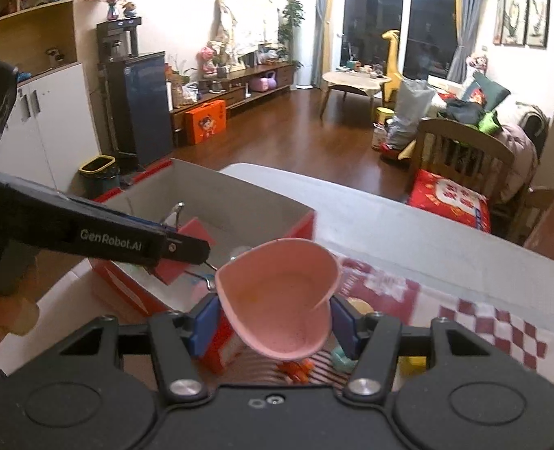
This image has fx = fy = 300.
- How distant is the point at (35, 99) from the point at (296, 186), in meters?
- Just about 1.74 meters.
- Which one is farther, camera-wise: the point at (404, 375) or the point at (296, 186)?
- My answer is the point at (296, 186).
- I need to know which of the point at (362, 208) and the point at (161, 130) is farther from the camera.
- The point at (161, 130) lies farther out.
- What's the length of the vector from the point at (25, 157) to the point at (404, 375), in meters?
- roughly 2.02 meters
